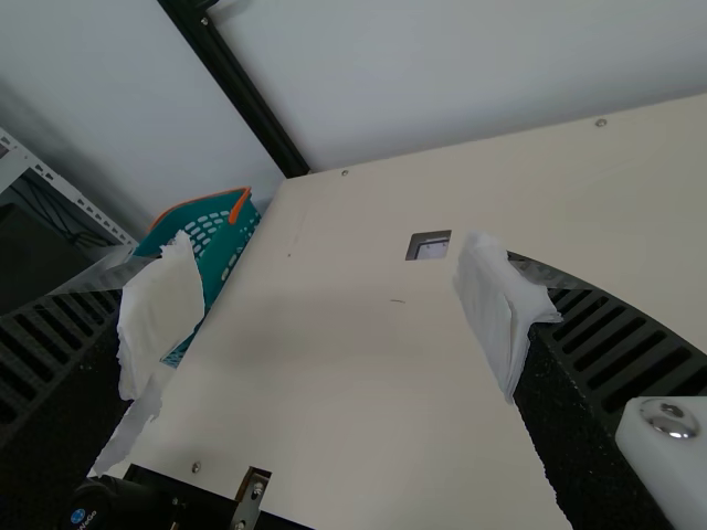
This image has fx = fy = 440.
Prompt: How far is pixel x=415, y=83 away from pixel x=507, y=124? Use m.
Response: roughly 0.167 meters

Prompt: What's the distance to pixel x=401, y=289 from the camera position? Use m.
Response: roughly 0.594 meters

Prompt: Less than 2 meters between the lens and pixel x=215, y=318? Answer yes or no.
Response: yes

Prompt: Check: pixel x=418, y=50 nearer than 1 meter to camera? Answer yes or no.
Response: yes

Prompt: What's the z-distance of pixel x=666, y=199 from the camera? Use m.
Response: roughly 0.488 meters

Prompt: Length of the straight line joining pixel x=666, y=199 and pixel x=215, y=318? Use m.
Response: roughly 0.673 meters

Prompt: What margin of depth does pixel x=507, y=124 have over pixel x=405, y=265? Use m.
Response: roughly 0.101 meters

